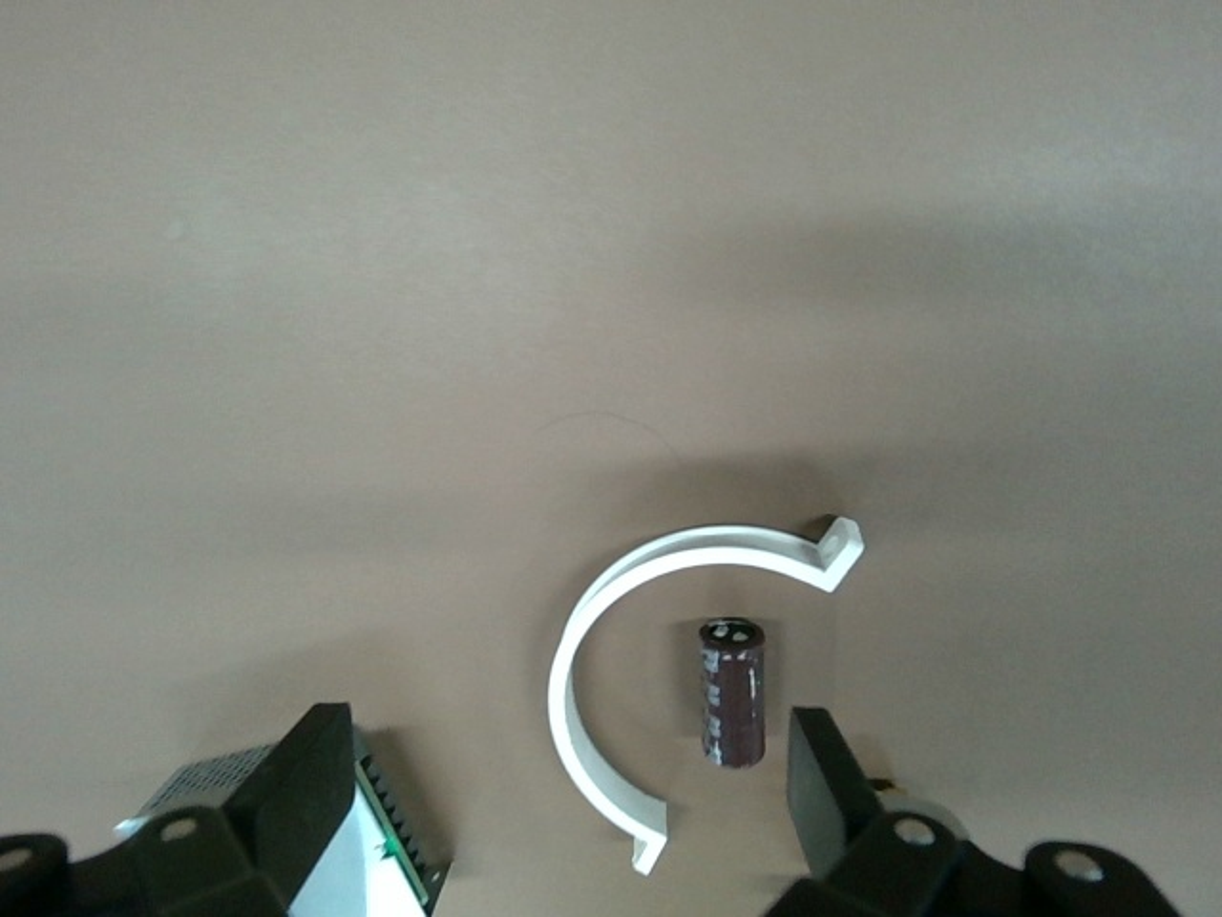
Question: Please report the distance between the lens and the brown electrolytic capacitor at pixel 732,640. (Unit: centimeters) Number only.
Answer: 32.6

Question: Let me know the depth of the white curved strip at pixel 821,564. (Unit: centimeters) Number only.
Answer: 31.1

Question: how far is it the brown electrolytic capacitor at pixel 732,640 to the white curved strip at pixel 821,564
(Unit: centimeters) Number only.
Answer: 5.2

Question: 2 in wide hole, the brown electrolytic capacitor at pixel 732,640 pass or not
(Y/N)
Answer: Y

